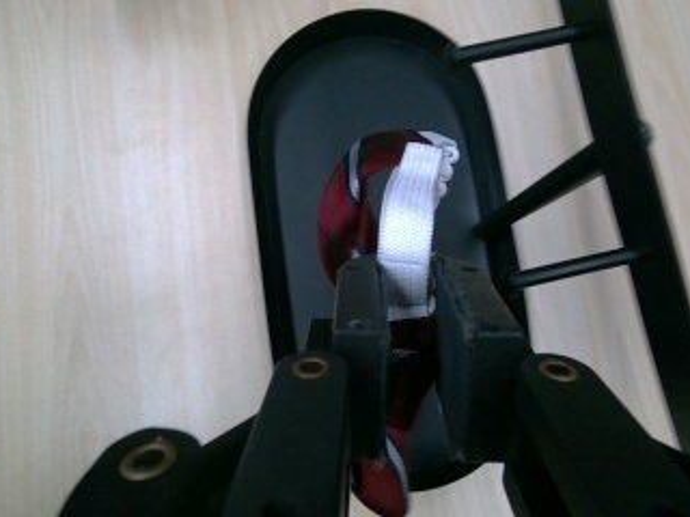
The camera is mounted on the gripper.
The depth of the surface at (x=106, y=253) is 314mm.
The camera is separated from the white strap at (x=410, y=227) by 104mm.
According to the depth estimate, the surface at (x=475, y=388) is 74mm from the camera.
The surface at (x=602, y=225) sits 316mm from the camera.
